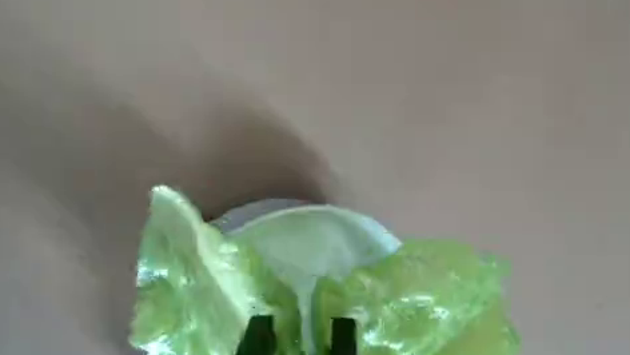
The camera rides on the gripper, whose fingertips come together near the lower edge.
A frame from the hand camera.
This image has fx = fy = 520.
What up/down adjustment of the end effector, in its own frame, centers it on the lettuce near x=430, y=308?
Should be 11 millimetres up.
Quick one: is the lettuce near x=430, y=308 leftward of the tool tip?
No.
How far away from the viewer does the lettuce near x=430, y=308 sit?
Approximately 155 millimetres.
